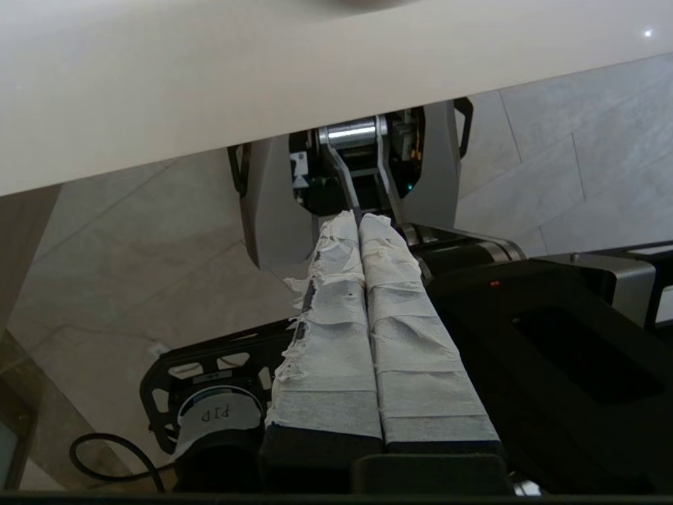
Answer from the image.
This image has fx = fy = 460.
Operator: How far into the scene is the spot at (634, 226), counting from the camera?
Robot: About 1730 mm.
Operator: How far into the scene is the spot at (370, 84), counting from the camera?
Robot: About 264 mm.
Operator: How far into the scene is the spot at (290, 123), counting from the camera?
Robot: About 266 mm.
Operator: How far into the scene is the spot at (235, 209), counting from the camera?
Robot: About 1301 mm.
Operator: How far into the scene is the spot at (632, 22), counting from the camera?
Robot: About 284 mm.
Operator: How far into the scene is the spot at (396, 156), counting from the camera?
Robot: About 1103 mm.
